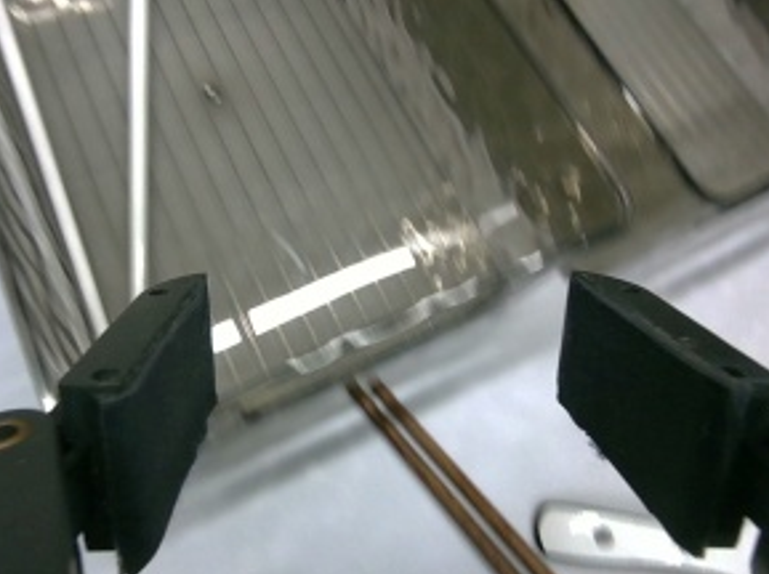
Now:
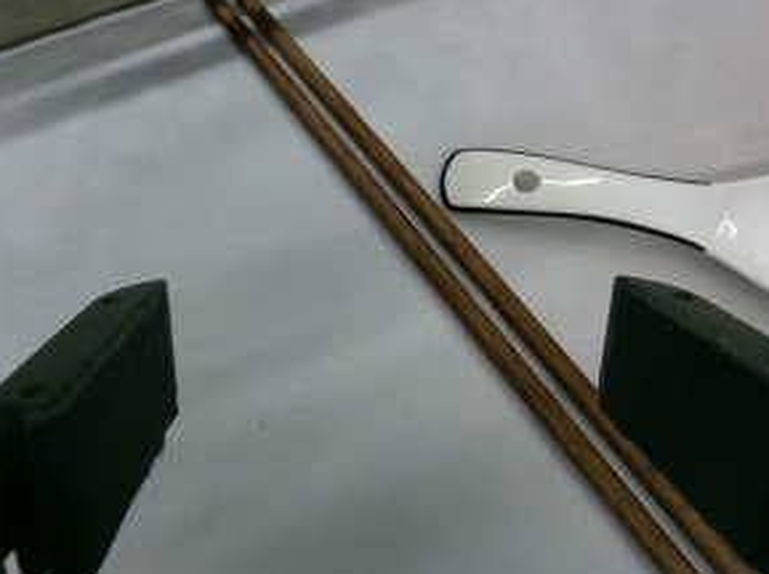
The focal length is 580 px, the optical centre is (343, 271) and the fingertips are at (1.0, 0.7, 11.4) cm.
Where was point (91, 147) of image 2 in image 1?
[273, 521]
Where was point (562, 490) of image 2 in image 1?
out of view
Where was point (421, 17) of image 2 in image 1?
[508, 393]
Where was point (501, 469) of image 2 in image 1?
out of view
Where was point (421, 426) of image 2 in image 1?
out of view
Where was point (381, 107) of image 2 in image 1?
[485, 471]
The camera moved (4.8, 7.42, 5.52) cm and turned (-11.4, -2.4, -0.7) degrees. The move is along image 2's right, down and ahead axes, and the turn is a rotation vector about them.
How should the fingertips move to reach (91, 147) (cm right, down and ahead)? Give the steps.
In image 1: (273, 521)
Lens distortion: small
Corrected for the turn = (273, 521) rotated by (11.4, 2.4, 0.7) degrees = (299, 392)
Parallax in y = 392 - 147 = 245 px
Pixels from centre = 392 - 271 = 121 px
Depth = (focal length * move down - pixels from centre * move ahead) / parallax = (580 * 7.42 - 121 * 5.52) / 245 = (4303.6 - 667.92) / 245 = 3635.68 / 245 = 14.8 cm
Right of the camera = (x - centre x) * depth / focal length = (91 - 343) * 14.8 / 580 = -6.4 cm
Down from the camera = (y - centre y) * depth / focal length = (147 - 271) * 14.8 / 580 = -3.2 cm
From the fingertips = (right, down, depth) - fingertips = (-6.4, -3.2, 14.8) - (1.0, 0.7, 11.4) = (-7.4, -3.9, 3.4) cm
Would closing now pinch that exact spot? no
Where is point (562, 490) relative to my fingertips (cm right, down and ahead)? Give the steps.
In image 1: out of view, so can't triangulate
Depth: about 14.5 cm
Right of the camera = (x - centre x) * depth / focal length = (562 - 343) * 14.5 / 580 = 5.5 cm
Down from the camera = (y - centre y) * depth / focal length = (490 - 271) * 14.5 / 580 = 5.5 cm
From the fingertips = (right, down, depth) - fingertips = (5.5, 5.5, 14.5) - (1.0, 0.7, 11.4) = (4.5, 4.8, 3.1) cm
Would closing now pinch that exact spot? no
